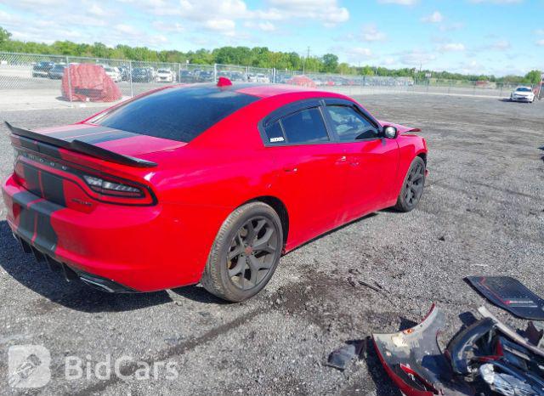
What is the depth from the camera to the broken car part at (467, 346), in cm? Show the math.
Edges: (486, 318), (456, 373)
True size across the line of sight ~ 38.9 cm
Size in pixels = sqrt((486 - 456)**2 + (373 - 318)**2) = 63 px
Focal length ~ 420 px
Distance from the camera = focal length * true size / size in pixels = 420 * 38.9 / 63 = 259.3 cm
